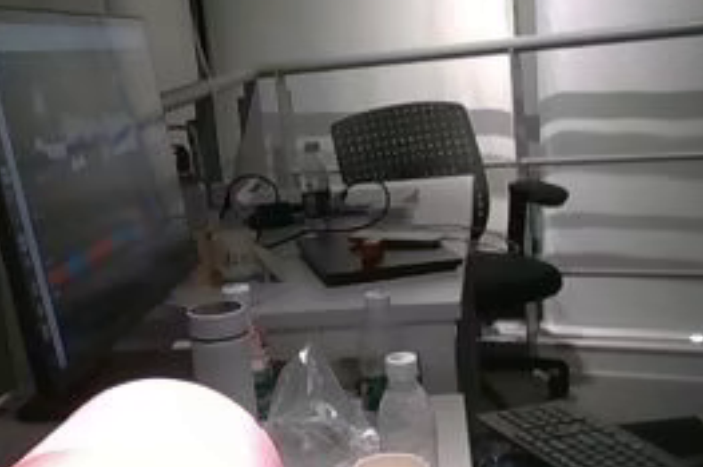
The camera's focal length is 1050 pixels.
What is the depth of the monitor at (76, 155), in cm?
113.6
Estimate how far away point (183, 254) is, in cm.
159.5
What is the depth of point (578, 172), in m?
3.01
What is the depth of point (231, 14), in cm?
318.4
